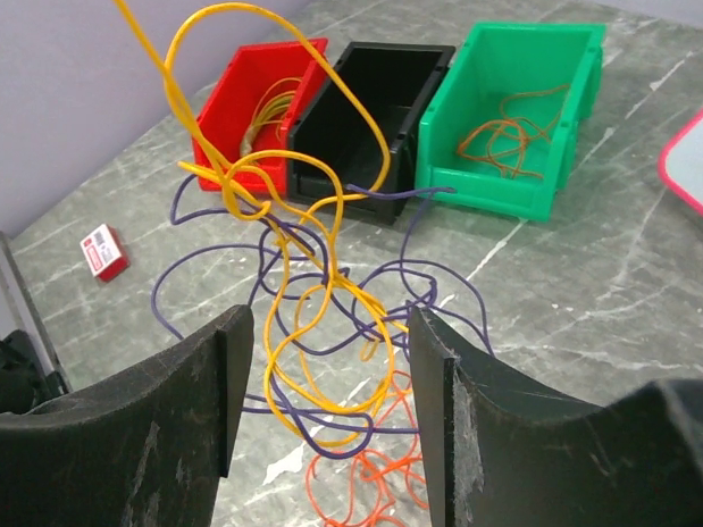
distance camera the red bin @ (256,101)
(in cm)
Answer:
61.0
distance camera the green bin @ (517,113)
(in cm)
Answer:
50.3
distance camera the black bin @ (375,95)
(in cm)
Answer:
56.0
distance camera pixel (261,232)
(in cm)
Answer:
52.5
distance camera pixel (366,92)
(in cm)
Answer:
55.2
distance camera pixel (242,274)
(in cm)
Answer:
50.1
